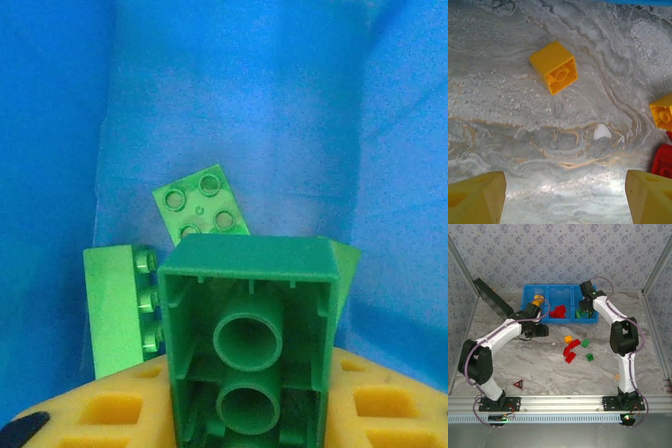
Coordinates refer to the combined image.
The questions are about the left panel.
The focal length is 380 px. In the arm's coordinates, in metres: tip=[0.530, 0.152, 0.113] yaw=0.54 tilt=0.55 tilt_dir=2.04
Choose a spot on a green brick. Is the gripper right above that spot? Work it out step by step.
Green brick: at (250, 335)
Going straight down, the gripper lands at: (247, 371)
Offset right in the picture ≈ 0.000 m
Offset up in the picture ≈ 0.012 m
Picture right, in the arm's axes = (cos(yaw), sin(yaw)) = (cos(0.54), sin(0.54)) = (0.858, 0.514)
Picture up, in the arm's axes = (-sin(yaw), cos(yaw)) = (-0.514, 0.858)
Move = offset right × picture right + offset up × picture up = 0.000 × (0.858, 0.514) + 0.012 × (-0.514, 0.858) = (-0.006, 0.010) m
Target = tip + move = (0.530, 0.152) + (-0.006, 0.010) = (0.524, 0.162) m
Length of the move = √((-0.006)² + 0.010²) = 0.012 m
Lined up (within 0.02 m)? 0.012 < 0.02, so yes
